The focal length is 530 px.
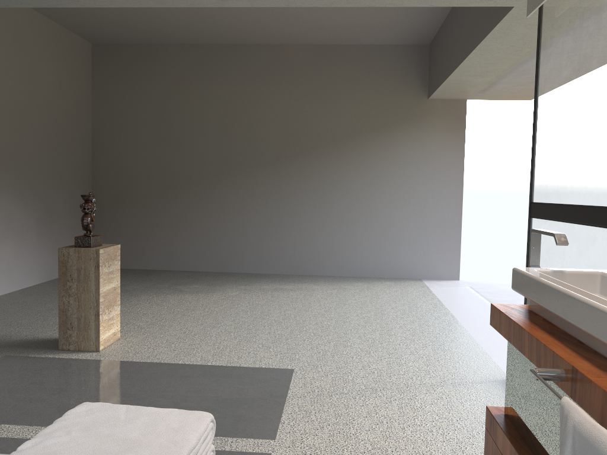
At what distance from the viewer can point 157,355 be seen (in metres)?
3.51

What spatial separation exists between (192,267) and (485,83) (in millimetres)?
4275

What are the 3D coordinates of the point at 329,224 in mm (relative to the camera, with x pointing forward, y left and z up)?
(6893, -346, -34)

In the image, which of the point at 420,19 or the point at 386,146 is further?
the point at 386,146

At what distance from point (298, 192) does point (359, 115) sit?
126 cm

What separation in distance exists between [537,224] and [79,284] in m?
4.14

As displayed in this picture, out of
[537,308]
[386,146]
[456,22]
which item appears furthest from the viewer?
[386,146]

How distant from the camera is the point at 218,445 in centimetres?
229

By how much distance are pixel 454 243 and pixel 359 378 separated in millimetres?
4029

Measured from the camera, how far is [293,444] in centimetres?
232

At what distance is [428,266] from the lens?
22.4 ft

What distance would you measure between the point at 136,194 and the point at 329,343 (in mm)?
4218

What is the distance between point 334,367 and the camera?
334 cm

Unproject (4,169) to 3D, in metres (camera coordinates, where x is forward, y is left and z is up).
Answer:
(5.26, 2.99, 0.53)

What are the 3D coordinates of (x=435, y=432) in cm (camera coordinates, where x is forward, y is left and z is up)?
(247, -62, -99)

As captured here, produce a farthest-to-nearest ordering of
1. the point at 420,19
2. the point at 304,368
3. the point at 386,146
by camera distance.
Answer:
the point at 386,146
the point at 420,19
the point at 304,368

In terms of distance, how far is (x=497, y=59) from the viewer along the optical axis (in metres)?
4.64

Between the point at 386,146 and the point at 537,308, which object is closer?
the point at 537,308

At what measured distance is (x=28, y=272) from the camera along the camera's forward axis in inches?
225

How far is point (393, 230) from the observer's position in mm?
6838

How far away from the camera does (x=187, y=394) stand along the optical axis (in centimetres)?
285

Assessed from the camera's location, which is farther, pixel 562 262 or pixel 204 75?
pixel 204 75

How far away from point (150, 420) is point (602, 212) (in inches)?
80.3
